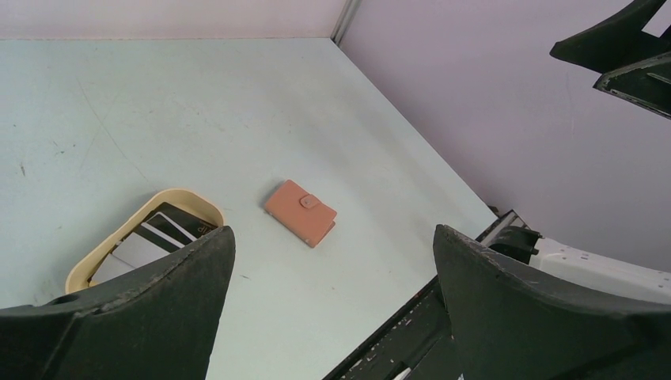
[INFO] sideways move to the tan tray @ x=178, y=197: 21.9cm to the left
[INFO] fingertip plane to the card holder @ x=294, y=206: 25.7cm
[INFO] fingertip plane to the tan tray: 21.3cm
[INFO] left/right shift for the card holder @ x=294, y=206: 6.8cm to the left
